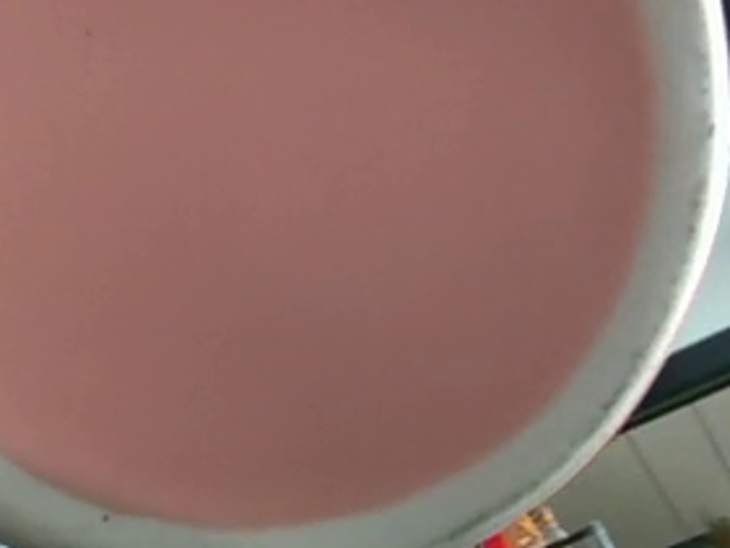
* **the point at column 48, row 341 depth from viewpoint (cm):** 7.2
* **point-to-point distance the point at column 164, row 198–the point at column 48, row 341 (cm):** 1.3
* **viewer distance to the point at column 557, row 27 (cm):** 7.4
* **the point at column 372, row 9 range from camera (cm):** 7.3
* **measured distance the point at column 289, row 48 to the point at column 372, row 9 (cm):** 0.7
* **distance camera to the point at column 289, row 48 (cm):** 7.3
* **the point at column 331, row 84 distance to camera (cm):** 7.3
